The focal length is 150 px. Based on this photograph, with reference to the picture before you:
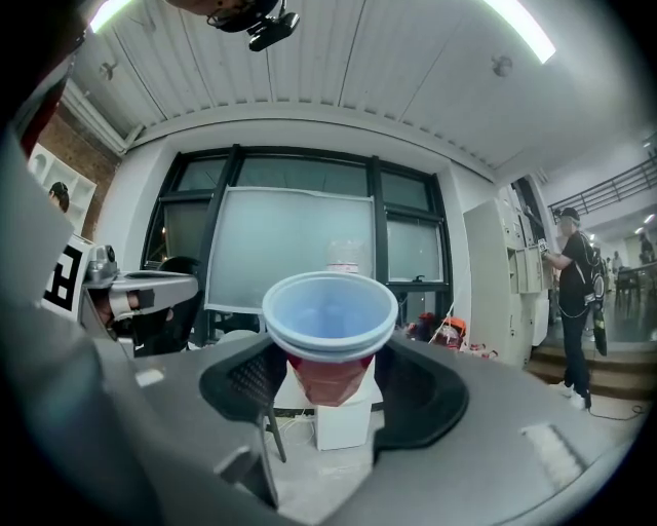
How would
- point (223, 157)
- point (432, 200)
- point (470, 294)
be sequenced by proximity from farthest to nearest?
point (432, 200)
point (223, 157)
point (470, 294)

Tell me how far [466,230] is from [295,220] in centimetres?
187.2

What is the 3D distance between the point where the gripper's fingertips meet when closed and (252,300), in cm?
145.3

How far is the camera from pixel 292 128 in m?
1.35

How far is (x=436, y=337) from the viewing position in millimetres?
1343

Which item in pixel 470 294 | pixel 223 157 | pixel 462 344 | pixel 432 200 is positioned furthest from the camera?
pixel 432 200

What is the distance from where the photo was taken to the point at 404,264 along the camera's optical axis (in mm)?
1617

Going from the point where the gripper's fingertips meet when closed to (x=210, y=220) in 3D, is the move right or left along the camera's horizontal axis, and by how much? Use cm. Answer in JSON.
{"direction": "left", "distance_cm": 117.3}

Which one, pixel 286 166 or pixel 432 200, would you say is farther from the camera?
pixel 432 200

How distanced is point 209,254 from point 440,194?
281.9cm

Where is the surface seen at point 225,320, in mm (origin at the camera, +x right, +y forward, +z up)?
(-1086, 1356, -615)

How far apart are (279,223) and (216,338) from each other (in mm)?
1351

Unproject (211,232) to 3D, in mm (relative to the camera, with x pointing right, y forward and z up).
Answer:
(-1162, 1287, 266)

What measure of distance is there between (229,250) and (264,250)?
35.8 cm

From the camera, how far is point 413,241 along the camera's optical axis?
168.1 cm

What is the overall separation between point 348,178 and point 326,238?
2.846ft

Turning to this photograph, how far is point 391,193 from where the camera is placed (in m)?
1.83

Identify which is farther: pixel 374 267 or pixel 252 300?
pixel 374 267

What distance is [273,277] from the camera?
4.539 feet

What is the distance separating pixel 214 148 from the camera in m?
1.42

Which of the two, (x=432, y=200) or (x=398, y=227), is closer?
(x=398, y=227)

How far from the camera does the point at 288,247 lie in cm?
144.6

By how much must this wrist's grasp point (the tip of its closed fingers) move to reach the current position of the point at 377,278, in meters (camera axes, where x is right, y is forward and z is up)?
(0.450, 1.356, -0.130)

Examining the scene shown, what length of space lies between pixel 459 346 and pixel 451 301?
1.894 ft

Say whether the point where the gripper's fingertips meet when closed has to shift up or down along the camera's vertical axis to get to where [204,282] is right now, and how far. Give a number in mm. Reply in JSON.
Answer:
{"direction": "down", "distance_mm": 153}

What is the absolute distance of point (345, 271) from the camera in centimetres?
80.6

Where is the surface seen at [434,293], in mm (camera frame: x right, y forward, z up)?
(1340, 1783, -433)
